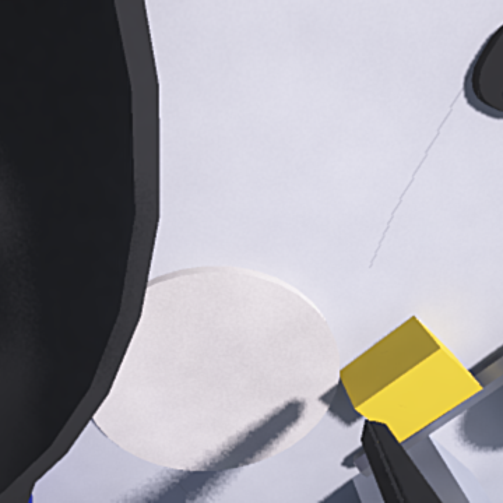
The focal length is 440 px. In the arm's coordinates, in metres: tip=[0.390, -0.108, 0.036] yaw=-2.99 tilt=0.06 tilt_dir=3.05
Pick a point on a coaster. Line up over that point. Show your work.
Coaster: at (221, 370)
Going straight down, the gripper lands at: (202, 378)
Error right in the picture ≈ 0.007 m
Error up in the picture ≈ 0.003 m
Picture right, in the arm's axes = (cos(yaw), sin(yaw)) = (cos(-2.99), sin(-2.99)) = (-0.989, -0.151)
Picture up, in the arm's axes = (-sin(yaw), cos(yaw)) = (0.151, -0.989)
Move = error right * picture right + error up * picture up = 0.007 * (-0.989, -0.151) + 0.003 * (0.151, -0.989) = (-0.006, -0.004) m
Target = tip + move = (0.390, -0.108) + (-0.006, -0.004) = (0.384, -0.112) m
Length of the move = sqrt((-0.006)^2 + (-0.004)^2) = 0.007 m
Lined up before the move (within 0.02 m)? 0.007 < 0.02, so yes
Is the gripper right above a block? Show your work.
Block: at (407, 379)
Going straight down, the gripper lands at: (202, 378)
Error right in the picture ≈ 0.062 m
Error up in the picture ≈ 0.008 m
Picture right, in the arm's axes = (cos(yaw), sin(yaw)) = (cos(-2.99), sin(-2.99)) = (-0.989, -0.151)
Picture up, in the arm's axes = (-sin(yaw), cos(yaw)) = (0.151, -0.989)
Move = error right * picture right + error up * picture up = 0.062 * (-0.989, -0.151) + 0.008 * (0.151, -0.989) = (-0.060, -0.017) m
Target = tip + move = (0.390, -0.108) + (-0.060, -0.017) = (0.330, -0.125) m
Length of the move = sqrt((-0.060)^2 + (-0.017)^2) = 0.062 m
Lined up (within 0.02 m)? 0.062 >= 0.02, so no
